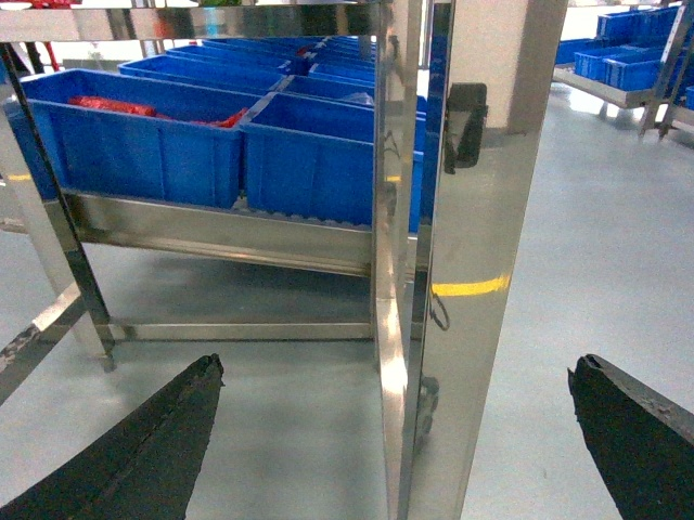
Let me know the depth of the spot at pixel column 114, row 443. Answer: The spot at pixel column 114, row 443 has a depth from the camera of 7.3 centimeters.
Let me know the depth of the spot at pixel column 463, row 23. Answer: The spot at pixel column 463, row 23 has a depth from the camera of 14.4 centimeters.
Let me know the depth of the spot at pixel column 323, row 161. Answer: The spot at pixel column 323, row 161 has a depth from the camera of 83.8 centimeters.
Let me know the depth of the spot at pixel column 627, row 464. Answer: The spot at pixel column 627, row 464 has a depth from the camera of 8.1 centimeters.
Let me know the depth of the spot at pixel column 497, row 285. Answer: The spot at pixel column 497, row 285 has a depth from the camera of 19.7 centimeters.
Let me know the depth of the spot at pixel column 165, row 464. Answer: The spot at pixel column 165, row 464 has a depth from the camera of 8.0 centimeters.
